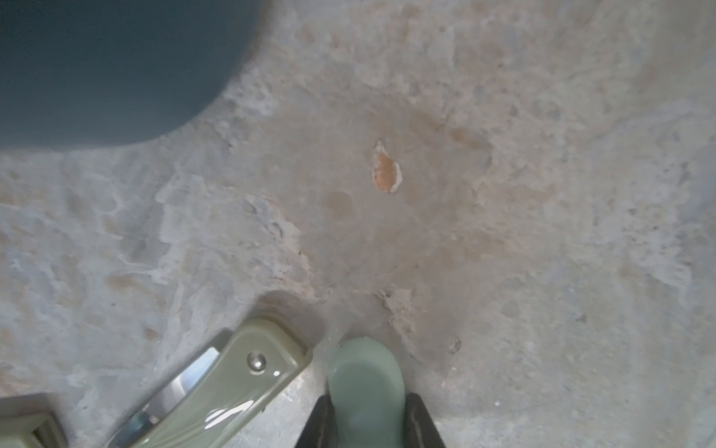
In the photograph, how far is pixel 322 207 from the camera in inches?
3.34

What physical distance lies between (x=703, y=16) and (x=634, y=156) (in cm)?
3.2

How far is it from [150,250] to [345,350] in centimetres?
6.5

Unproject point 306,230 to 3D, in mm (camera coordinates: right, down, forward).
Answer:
(-15, 2, 86)

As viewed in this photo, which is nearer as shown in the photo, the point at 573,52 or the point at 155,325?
the point at 573,52

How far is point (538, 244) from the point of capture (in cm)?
8.3

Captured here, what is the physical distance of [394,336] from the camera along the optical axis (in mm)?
91

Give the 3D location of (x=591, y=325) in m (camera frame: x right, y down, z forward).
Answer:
(0.073, 0.029, 0.087)

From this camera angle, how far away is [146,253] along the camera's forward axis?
0.295 ft

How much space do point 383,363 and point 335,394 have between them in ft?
0.055

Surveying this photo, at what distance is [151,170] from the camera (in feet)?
0.279

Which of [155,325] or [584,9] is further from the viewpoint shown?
[155,325]

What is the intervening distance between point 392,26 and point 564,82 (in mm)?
46

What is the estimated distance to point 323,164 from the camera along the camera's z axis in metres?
0.083

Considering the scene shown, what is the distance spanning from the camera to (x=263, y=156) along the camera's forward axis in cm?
8.3

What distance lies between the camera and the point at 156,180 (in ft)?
0.281

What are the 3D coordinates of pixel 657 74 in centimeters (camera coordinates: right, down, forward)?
(7.7, -3.5, 7.4)

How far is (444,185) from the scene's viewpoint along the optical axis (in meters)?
0.082

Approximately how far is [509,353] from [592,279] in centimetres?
3.2

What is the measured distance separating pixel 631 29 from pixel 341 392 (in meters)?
0.118

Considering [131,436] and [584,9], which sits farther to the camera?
[131,436]
